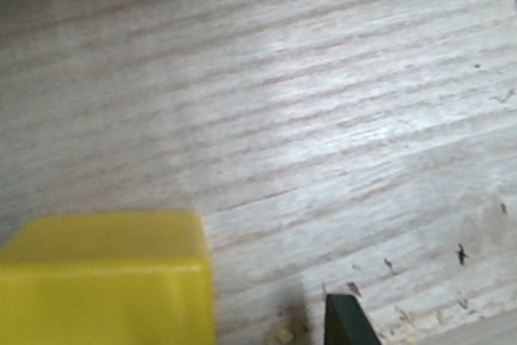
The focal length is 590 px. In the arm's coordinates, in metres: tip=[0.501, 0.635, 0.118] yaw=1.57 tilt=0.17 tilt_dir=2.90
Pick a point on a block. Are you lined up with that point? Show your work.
Block: at (95, 327)
Going straight down, the gripper lands at: (158, 307)
Gap right in the image ~ -0.012 m
Gap up in the image ~ 0.010 m (as if seen from straight overhead; perspective puts the point's pixel below the landing spot)
Image right, in the arm's axes = (cos(yaw), sin(yaw)) = (cos(1.57), sin(1.57)) = (0.001, 1.000)
Image up, in the arm's axes = (-sin(yaw), cos(yaw)) = (-1.000, 0.001)
Move = gap right * image right + gap up * image up = -0.012 * (0.001, 1.000) + 0.010 * (-1.000, 0.001) = (-0.010, -0.012) m
Goal = tip + move = (0.501, 0.635) + (-0.010, -0.012) = (0.491, 0.623) m
Length of the move = sqrt((-0.010)**2 + (-0.012)**2) = 0.016 m
Lined up (within 0.02 m)? 0.016 < 0.02, so yes
